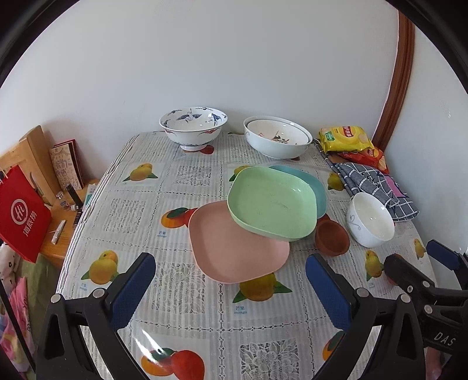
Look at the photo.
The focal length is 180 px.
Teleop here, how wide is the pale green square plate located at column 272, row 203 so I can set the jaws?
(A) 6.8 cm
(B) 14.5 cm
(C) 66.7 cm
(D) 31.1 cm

(B) 14.5 cm

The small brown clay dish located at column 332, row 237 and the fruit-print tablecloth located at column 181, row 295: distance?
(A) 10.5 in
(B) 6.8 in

(A) 10.5 in

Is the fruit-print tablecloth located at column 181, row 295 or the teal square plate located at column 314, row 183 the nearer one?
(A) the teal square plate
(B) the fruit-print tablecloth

(B) the fruit-print tablecloth

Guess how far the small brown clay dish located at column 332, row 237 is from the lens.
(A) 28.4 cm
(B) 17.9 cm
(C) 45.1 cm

(A) 28.4 cm

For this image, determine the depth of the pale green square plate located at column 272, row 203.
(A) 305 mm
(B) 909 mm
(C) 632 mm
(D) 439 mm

(A) 305 mm

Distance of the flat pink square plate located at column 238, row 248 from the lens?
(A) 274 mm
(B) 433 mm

(A) 274 mm

